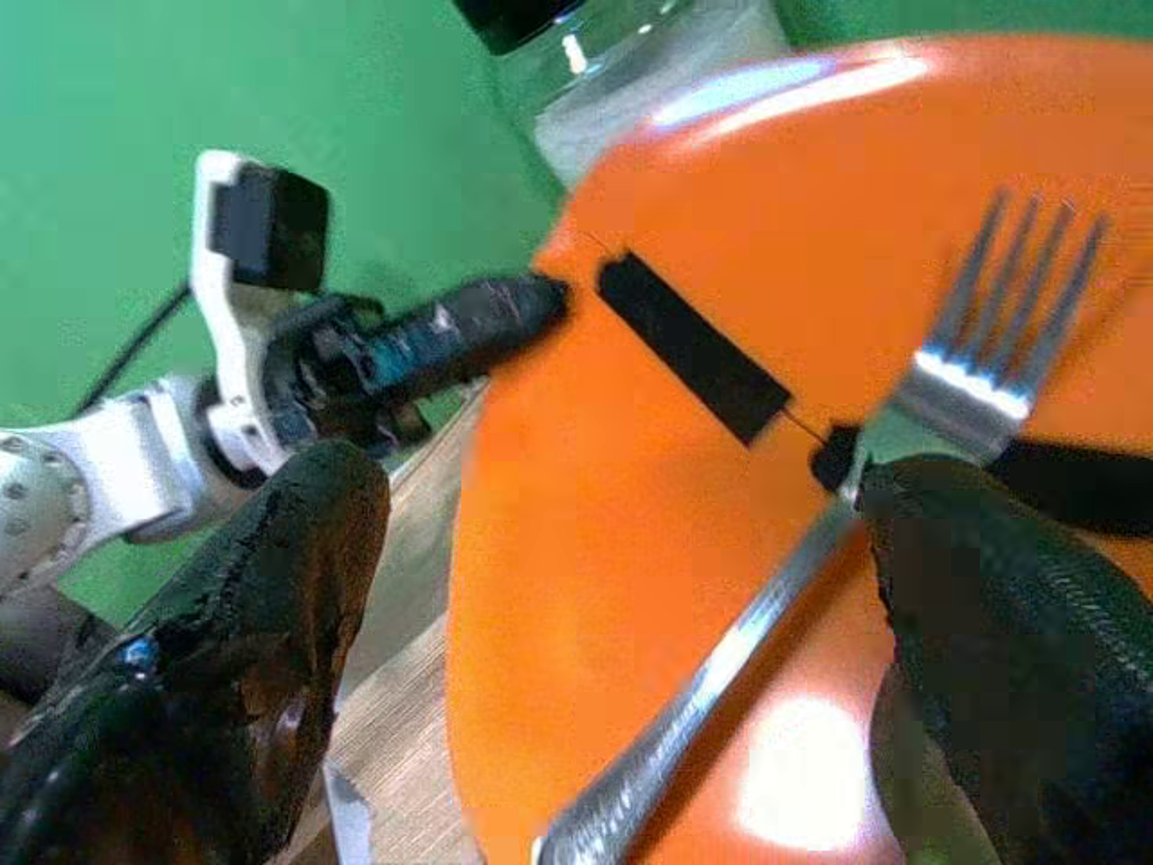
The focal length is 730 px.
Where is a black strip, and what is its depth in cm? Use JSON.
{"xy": [739, 391], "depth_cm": 20.0}
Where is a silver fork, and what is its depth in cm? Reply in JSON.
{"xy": [962, 400], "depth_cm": 14.9}
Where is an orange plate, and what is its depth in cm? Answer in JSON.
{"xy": [806, 197], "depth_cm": 19.7}
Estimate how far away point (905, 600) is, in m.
0.088
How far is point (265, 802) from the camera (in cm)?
6.5
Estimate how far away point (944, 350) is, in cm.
15.5
